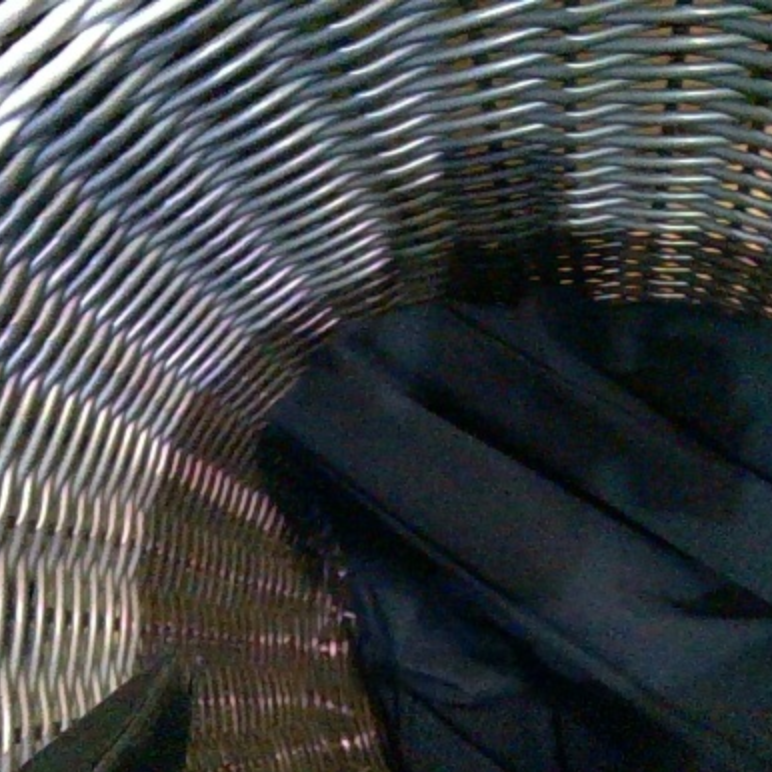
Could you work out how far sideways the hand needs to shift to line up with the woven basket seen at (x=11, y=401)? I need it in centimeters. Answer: 14.6 centimeters to the left.
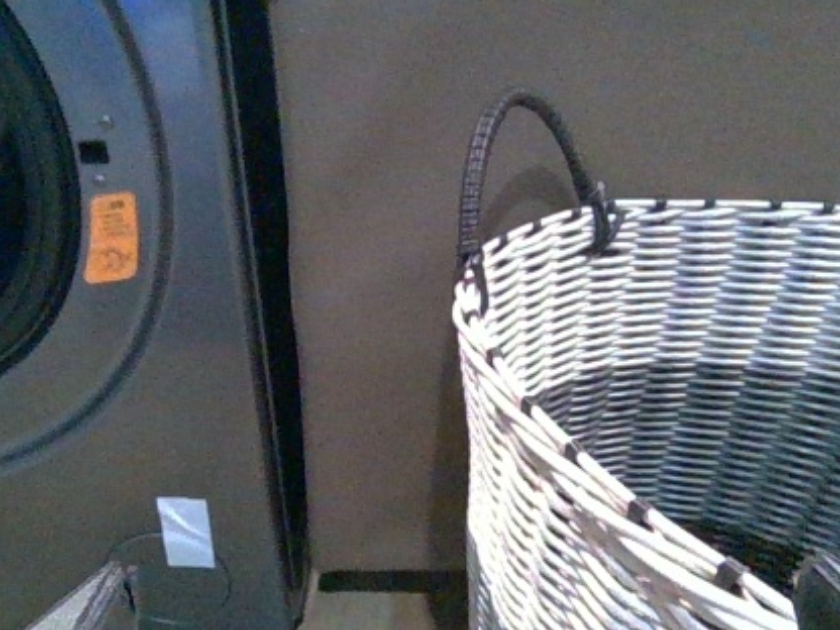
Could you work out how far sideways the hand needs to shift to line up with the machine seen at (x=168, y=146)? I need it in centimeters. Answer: 13.3 centimeters to the left.
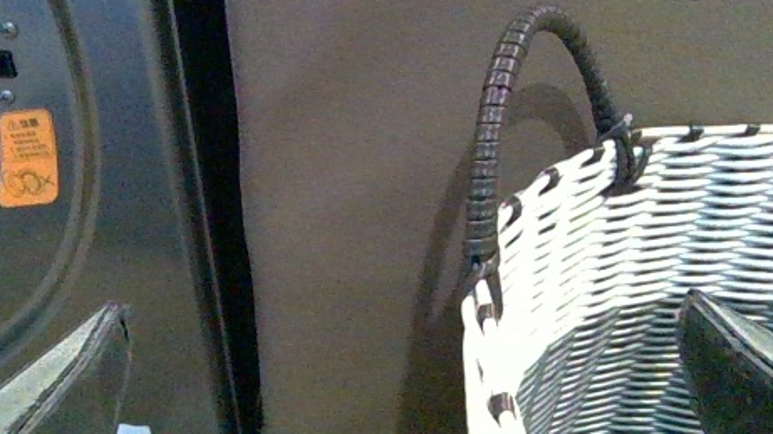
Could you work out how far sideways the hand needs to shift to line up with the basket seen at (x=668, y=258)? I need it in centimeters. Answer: 18.9 centimeters to the right.
